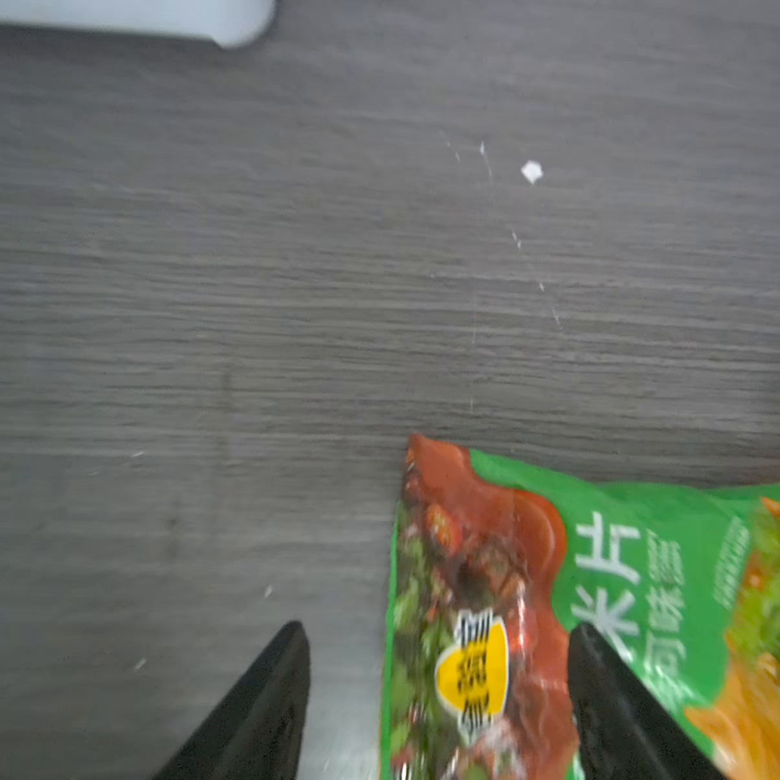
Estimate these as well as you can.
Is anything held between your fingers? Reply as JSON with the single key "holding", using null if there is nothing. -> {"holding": null}
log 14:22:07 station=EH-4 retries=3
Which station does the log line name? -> EH-4
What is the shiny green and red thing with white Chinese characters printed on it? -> It is a food packet.
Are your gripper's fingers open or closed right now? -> Open
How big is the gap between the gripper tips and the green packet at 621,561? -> 0.054 m
